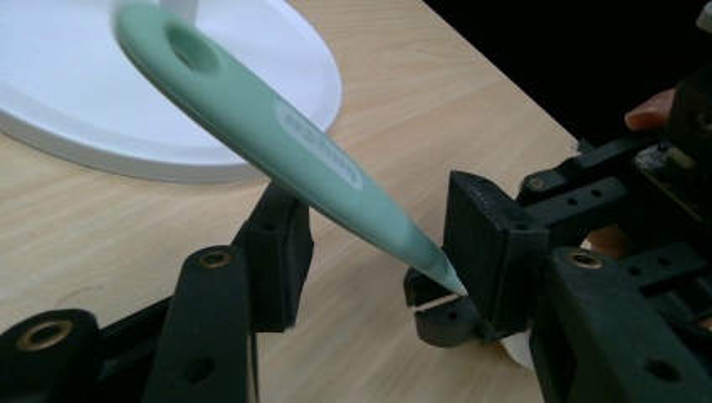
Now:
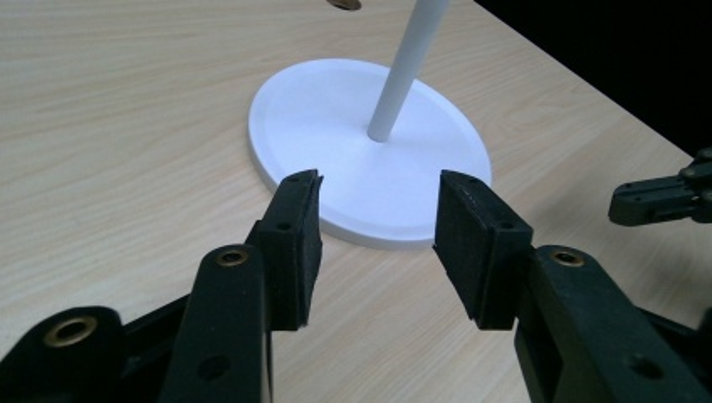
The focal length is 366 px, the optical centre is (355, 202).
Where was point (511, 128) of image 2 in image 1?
[380, 64]
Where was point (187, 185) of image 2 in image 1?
out of view
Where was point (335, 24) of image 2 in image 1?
out of view
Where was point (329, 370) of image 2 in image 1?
out of view
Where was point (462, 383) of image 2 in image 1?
hidden
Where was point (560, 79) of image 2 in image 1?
[442, 33]
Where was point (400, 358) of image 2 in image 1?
hidden
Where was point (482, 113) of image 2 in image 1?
[347, 43]
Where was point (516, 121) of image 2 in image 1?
[387, 59]
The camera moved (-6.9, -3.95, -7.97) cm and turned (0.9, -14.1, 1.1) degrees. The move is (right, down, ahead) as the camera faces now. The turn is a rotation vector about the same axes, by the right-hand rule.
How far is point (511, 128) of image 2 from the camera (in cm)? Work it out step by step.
Match in image 1: (380, 64)
Lens distortion: small
With the camera's turn undone = (380, 64) rotated by (-0.9, 14.1, -1.1) degrees = (471, 63)
Disparity in y = 63 − 128 = -65 px
Pixels from centre = 63 − 202 = -139 px
Depth = (focal length × move down − pixels from centre × move ahead) ÷ disparity = (366 × (-3.95) − (-139) × (-7.97)) ÷ (-65) = (-1445.7 − 1107.83) ÷ (-65) = -2553.53 ÷ (-65) = 39.3 cm
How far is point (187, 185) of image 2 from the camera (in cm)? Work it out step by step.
Match in image 1: out of view, so can't triangulate
Depth ≈ 24.4 cm
